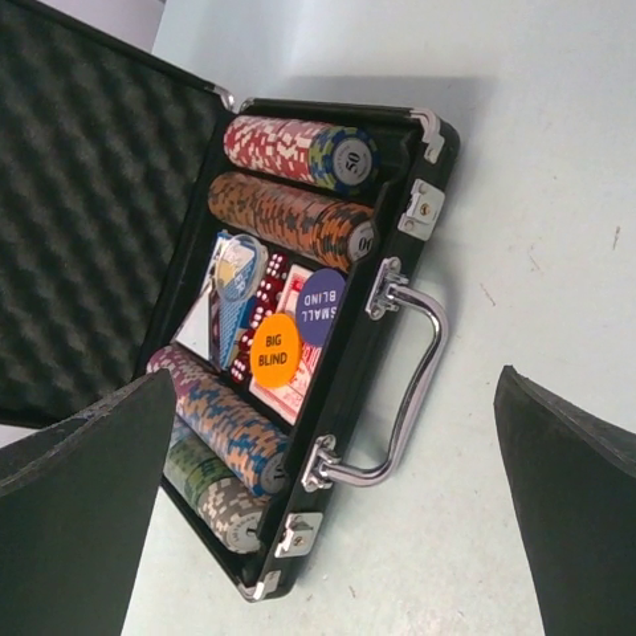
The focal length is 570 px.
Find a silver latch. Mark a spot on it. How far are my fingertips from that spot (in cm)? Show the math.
Where the fingertips would meet: pixel (332, 383), depth ≈ 14.9 cm
Silver latch: pixel (304, 522), depth ≈ 32.9 cm
Forward = object depth − fingertip depth = 32.9 − 14.9 = 18.0 cm
Right of the fingertips ≈ -1.8 cm
Down from the fingertips ≈ 10.1 cm
Straight-line distance = √(forward² + right² + down²) = √(18.0² + (-1.8)² + 10.1²) = 20.7 cm
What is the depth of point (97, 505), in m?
0.101
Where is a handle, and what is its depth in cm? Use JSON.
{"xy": [390, 297], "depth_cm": 30.4}
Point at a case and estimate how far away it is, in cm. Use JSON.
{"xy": [35, 228], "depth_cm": 41.7}
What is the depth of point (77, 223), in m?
0.429
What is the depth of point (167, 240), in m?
0.461
